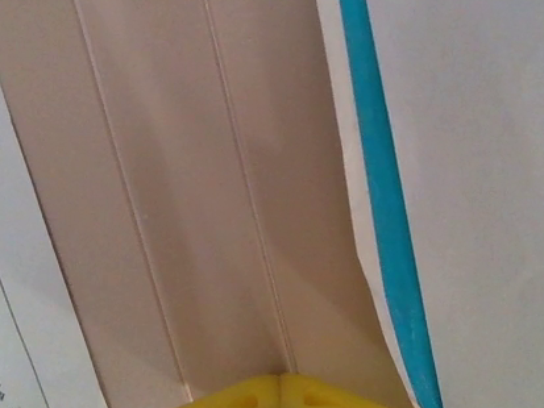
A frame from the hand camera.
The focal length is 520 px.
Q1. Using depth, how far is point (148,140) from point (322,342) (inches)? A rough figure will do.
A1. 2 inches.

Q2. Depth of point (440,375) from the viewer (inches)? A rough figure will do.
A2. 3 inches.

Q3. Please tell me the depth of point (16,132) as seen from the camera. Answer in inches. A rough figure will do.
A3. 3 inches.

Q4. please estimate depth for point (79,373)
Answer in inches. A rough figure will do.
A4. 4 inches.

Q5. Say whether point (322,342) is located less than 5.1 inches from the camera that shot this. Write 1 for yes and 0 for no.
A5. 1

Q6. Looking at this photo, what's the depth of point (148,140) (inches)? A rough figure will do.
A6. 3 inches.

